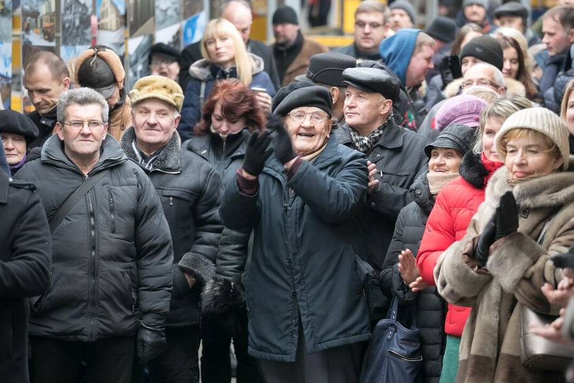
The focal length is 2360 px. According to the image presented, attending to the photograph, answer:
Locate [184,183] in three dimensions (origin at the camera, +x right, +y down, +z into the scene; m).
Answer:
(-0.55, -0.04, 12.65)

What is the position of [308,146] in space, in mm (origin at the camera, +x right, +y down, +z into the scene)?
(107, -221, 11563)

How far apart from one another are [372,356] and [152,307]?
1.12 m

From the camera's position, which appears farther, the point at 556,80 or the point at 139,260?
the point at 556,80

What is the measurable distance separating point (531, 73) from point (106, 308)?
26.2 ft

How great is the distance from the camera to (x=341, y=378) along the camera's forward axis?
37.3 ft

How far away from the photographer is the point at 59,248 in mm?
11231

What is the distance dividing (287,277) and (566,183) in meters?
2.06

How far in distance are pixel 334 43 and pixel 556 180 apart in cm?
2446

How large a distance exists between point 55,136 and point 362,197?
160 centimetres

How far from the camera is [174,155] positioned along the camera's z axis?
12.8 metres

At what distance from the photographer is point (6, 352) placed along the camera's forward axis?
33.2 ft

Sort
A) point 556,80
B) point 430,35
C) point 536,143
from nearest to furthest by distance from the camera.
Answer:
point 536,143, point 556,80, point 430,35

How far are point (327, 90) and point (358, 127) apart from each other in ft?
2.86

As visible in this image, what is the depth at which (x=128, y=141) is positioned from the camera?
1293 cm

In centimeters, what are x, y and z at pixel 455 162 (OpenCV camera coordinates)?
(84, -14, 1171)

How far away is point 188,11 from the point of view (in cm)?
2209

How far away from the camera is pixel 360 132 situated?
41.7 feet

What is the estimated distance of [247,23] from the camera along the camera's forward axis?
2056 cm

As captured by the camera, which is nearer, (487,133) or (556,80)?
(487,133)

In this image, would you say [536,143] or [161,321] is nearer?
[536,143]

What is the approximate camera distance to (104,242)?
11317mm

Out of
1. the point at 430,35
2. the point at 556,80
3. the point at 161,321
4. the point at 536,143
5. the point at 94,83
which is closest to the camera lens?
the point at 536,143
